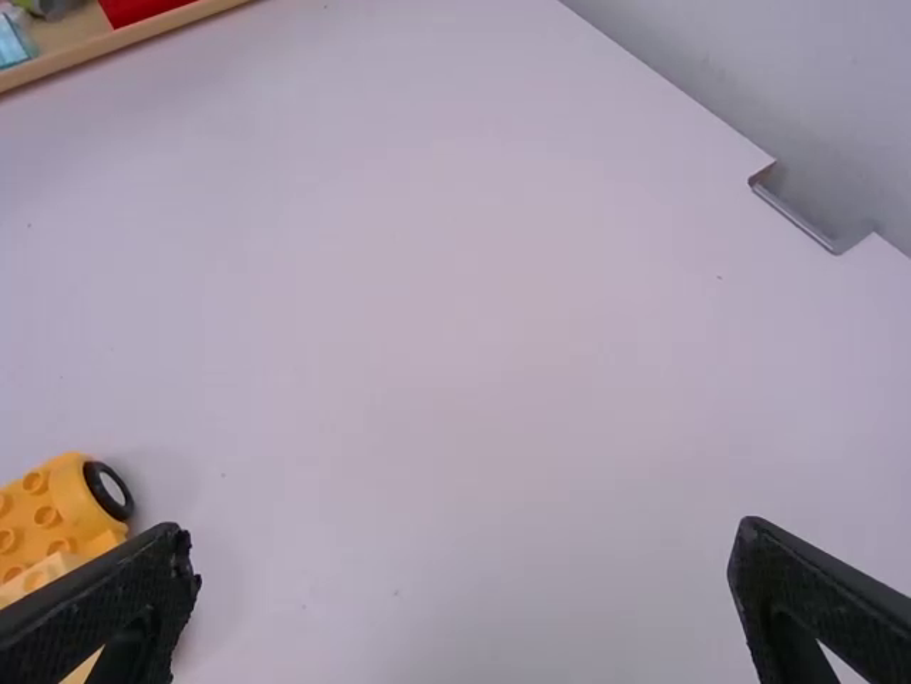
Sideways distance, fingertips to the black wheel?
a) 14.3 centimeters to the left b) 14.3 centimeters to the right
a
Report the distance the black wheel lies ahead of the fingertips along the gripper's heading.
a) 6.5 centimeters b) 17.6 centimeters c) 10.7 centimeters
c
